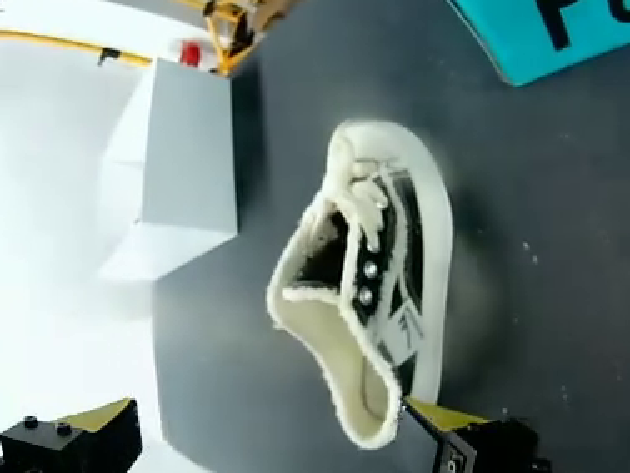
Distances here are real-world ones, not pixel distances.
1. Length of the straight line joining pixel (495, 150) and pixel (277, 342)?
That's roughly 12.2 inches.
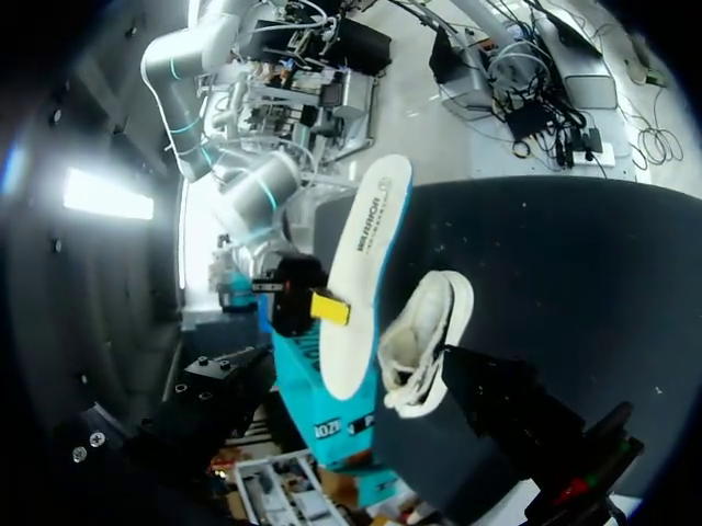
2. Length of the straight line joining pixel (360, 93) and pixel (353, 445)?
That's roughly 87.3 inches.
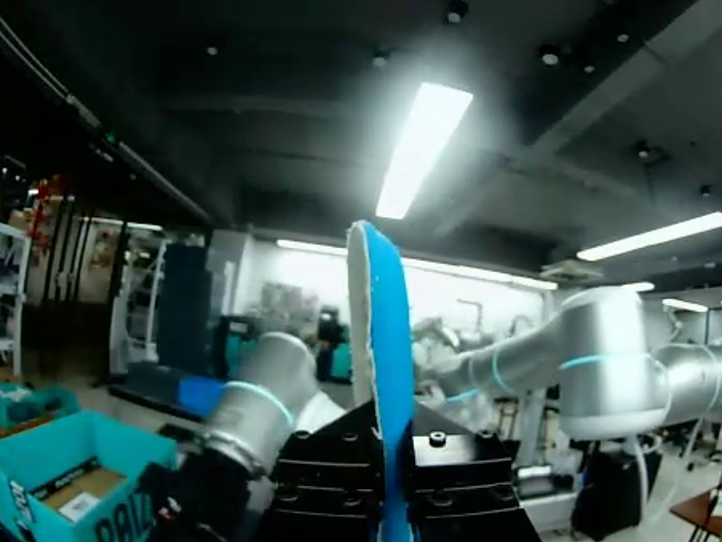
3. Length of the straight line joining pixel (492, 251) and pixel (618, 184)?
That's roughly 93.7 inches.
